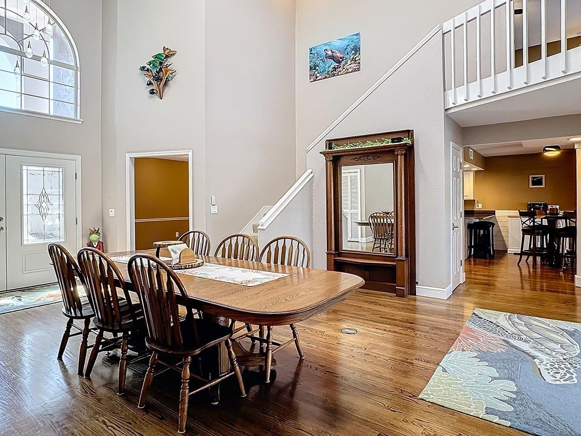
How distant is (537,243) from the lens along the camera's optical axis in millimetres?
8501

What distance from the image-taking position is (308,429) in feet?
6.86

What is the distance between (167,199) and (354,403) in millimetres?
6072

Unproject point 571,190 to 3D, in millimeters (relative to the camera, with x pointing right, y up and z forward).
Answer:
(6434, 652, 8453)

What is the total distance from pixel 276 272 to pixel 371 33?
5.38 metres

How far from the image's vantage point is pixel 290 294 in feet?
7.14

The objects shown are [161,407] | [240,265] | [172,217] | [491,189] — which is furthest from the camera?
[491,189]

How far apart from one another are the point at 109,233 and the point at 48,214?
0.90 m

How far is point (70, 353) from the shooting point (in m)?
3.18

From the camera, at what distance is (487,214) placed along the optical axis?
8.18 m

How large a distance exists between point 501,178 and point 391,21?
17.2 ft

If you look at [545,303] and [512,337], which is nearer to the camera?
[512,337]

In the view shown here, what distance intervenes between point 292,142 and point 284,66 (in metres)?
1.45

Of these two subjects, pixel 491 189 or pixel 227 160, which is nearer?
pixel 227 160

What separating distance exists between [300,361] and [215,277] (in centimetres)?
98

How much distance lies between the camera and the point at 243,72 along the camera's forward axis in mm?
6095

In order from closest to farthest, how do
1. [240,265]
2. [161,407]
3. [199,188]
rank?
[161,407]
[240,265]
[199,188]

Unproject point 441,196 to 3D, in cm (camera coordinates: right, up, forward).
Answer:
(193, 28, 474)

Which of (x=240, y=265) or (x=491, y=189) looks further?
(x=491, y=189)

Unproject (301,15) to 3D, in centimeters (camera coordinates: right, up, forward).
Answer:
(22, 406, 727)

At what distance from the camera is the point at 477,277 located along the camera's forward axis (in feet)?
20.4

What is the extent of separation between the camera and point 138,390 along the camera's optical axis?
8.37 feet

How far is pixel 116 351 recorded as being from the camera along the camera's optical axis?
10.6ft
